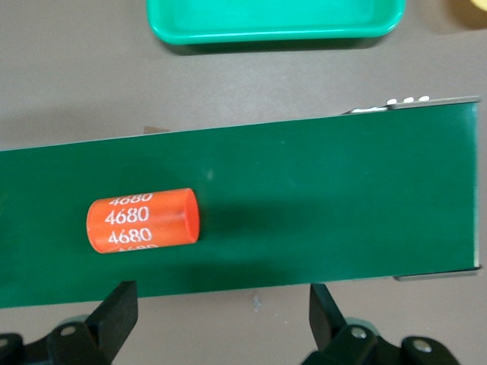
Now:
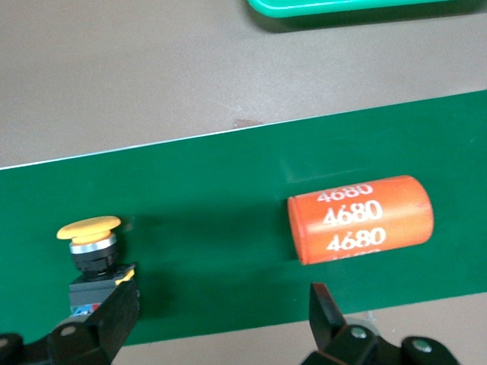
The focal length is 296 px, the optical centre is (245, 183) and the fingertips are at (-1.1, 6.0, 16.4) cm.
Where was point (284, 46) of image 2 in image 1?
[189, 67]
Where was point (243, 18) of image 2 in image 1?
[156, 42]
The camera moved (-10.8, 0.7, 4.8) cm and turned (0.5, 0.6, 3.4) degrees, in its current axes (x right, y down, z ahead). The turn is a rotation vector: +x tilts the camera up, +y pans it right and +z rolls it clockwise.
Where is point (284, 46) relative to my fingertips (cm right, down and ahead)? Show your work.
Same point in image 1: (189, 67)
Lens distortion: small
Without the rotation = (189, 67) rotated by (-0.5, -0.6, -3.4) degrees = (179, 73)
Parallax in x = 179 − 284 = -105 px
Pixels from centre = 179 − 245 = -66 px
Depth = (focal length × move right − pixels from centre × move ahead) / parallax = (296 × (-10.8) − (-66) × 4.8) / (-105) = (-3196.8 − (-316.8)) / (-105) = -2880 / (-105) = 27.4 cm
Right of the camera ≈ 3.7 cm
Down from the camera ≈ -12.9 cm
Offset = (right, down, depth) − fingertips = (3.7, -12.9, 27.4) − (-1.1, 6.0, 16.4) = (4.8, -18.9, 11.0) cm
Between the fingers? no
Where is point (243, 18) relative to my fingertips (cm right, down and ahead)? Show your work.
Same point in image 1: (156, 42)
Lens distortion: small
Without the rotation = (156, 42) rotated by (-0.5, -0.6, -3.4) degrees = (145, 50)
Parallax in x = 145 − 243 = -98 px
Pixels from centre = 145 − 245 = -100 px
Depth = (focal length × move right − pixels from centre × move ahead) / parallax = (296 × (-10.8) − (-100) × 4.8) / (-98) = (-3196.8 − (-480)) / (-98) = -2716.8 / (-98) = 27.7 cm
Right of the camera ≈ -0.2 cm
Down from the camera ≈ -15.6 cm
Offset = (right, down, depth) − fingertips = (-0.2, -15.6, 27.7) − (-1.1, 6.0, 16.4) = (0.9, -21.6, 11.3) cm
Between the fingers? no
